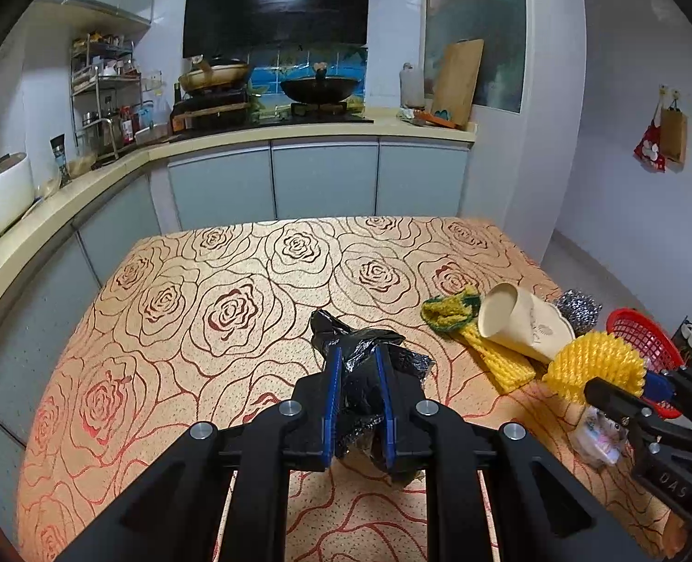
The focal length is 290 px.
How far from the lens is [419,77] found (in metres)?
1.15

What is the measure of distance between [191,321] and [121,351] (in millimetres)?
92

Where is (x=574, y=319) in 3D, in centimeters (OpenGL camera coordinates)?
(24.7, -4.1, -23.4)

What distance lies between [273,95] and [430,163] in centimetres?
84.1

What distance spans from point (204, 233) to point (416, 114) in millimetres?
967

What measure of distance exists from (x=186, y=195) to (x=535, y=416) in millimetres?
1052

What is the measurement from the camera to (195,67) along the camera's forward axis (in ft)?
2.58

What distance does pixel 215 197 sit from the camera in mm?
875

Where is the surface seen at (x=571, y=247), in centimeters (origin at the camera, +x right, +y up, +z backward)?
(182.3, 28.2, -176.8)

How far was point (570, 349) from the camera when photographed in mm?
144

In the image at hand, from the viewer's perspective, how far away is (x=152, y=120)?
91.5 centimetres

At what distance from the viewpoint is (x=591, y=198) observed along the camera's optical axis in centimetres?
149.5

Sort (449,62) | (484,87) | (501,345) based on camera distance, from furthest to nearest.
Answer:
(449,62), (484,87), (501,345)

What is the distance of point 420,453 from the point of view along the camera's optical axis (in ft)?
0.19

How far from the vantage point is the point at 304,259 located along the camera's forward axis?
362 millimetres

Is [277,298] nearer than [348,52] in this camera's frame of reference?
Yes

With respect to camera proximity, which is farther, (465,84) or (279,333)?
(465,84)

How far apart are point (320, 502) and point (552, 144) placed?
1.10 metres

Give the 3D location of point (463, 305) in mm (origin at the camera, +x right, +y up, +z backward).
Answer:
(111, -23, -254)

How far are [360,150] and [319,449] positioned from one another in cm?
96.7

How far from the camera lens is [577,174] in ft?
5.13

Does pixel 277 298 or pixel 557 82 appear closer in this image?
pixel 277 298

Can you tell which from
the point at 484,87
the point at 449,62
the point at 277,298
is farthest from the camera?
the point at 449,62
